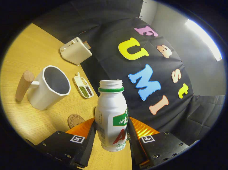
Taking 97 centimetres as the threshold, is the cream toaster at (76, 51) beyond it from the camera? (yes/no)
=> No
please estimate depth for the spot at pixel (63, 107)
(in cm) Tell me briefly.
=> I'd estimate 22.6 centimetres.
Estimate the true distance between the cream toaster at (76, 51) and the spot at pixel (63, 107). (in cm) Tell me briefly.
=> Approximately 51.6 centimetres.
At what distance from the camera does the spot at pixel (89, 112) appear, in cm? Tell me briefly.
=> I'd say 36.1 centimetres.
What's the depth of the spot at pixel (121, 41) in this frame, in cm? Tell me briefly.
=> The spot at pixel (121, 41) sits about 83.5 centimetres away.
I'd like the distance from the camera to the spot at pixel (115, 59). (in cm) Tell me briefly.
=> Its depth is about 82.7 centimetres.
Looking from the camera, how much further away is the spot at pixel (57, 95) than the spot at pixel (160, 135), in cm? Tell me briefly.
=> The gap is 5.9 centimetres.
